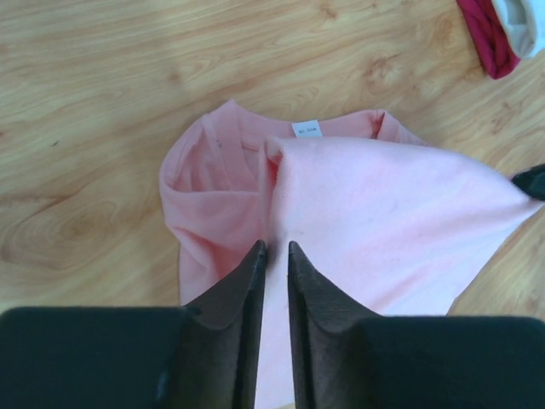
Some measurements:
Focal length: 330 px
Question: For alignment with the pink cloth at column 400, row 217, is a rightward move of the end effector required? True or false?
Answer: true

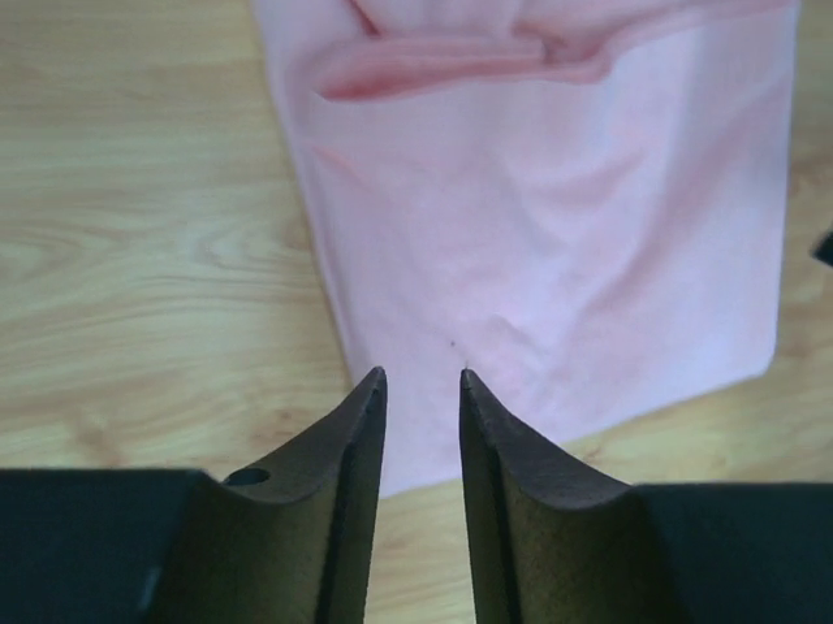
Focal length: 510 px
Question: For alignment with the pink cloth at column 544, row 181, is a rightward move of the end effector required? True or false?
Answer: true

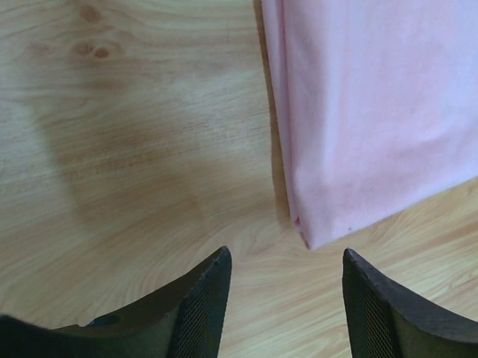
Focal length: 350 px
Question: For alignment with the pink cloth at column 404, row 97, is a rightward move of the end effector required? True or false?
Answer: true

